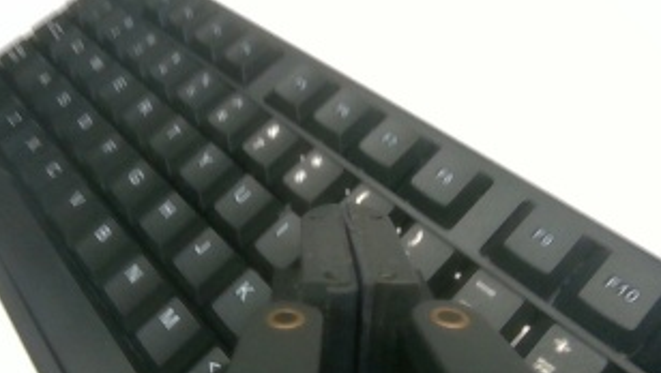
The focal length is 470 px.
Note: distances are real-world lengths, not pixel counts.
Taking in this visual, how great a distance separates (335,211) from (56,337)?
88 mm

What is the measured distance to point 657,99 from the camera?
6.17 inches

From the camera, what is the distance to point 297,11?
211 mm

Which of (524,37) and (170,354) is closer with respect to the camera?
(170,354)

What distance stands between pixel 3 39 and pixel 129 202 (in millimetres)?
171

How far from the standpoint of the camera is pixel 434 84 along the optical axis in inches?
6.90

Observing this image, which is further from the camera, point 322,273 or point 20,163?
point 20,163

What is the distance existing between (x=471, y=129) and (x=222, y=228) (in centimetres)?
8.9

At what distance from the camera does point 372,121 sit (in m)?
0.142

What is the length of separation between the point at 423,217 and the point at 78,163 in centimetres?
11.9

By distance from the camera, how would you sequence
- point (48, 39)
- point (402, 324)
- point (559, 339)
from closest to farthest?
point (402, 324)
point (559, 339)
point (48, 39)

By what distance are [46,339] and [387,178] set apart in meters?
0.107

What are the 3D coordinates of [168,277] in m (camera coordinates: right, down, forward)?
(-0.046, 0.026, 0.129)

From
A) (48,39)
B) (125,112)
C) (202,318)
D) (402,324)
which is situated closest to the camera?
(402,324)

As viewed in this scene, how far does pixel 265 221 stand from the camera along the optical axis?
0.130m

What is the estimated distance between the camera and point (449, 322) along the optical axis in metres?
0.068

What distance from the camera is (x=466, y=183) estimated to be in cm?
12.4

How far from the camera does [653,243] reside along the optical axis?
0.431 feet

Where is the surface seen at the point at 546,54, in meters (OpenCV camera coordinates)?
(0.077, -0.047, 0.174)

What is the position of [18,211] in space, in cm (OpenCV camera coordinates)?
(-10.5, 0.8, 14.9)

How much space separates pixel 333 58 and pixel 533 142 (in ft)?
0.270

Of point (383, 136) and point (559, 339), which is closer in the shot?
point (559, 339)

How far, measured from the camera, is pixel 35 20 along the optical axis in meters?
0.245
